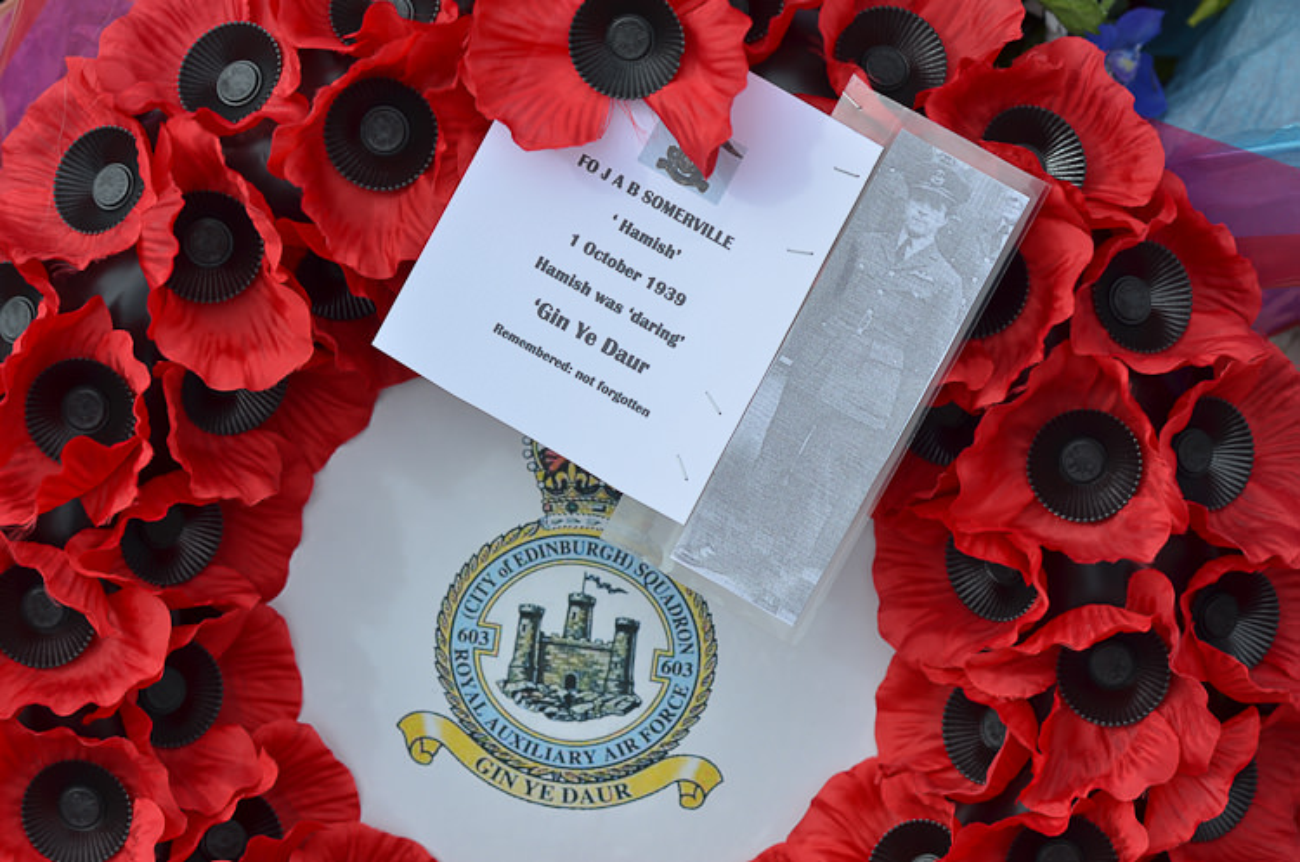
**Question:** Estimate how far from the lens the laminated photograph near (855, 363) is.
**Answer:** 0.502 meters

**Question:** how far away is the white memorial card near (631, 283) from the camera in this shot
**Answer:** 0.503 meters

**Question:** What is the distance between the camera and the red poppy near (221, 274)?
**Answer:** 0.512 meters

